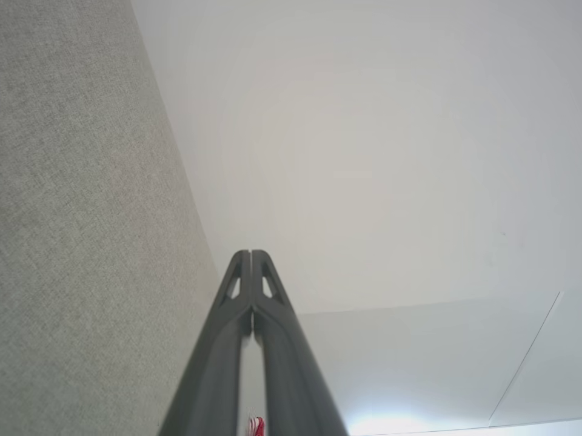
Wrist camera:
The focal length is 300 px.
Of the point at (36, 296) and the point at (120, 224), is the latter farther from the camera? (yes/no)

yes

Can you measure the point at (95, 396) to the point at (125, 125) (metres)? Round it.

Roughly 0.22 m in a straight line.

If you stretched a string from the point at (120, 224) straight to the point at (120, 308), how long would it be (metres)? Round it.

It's about 0.07 m.

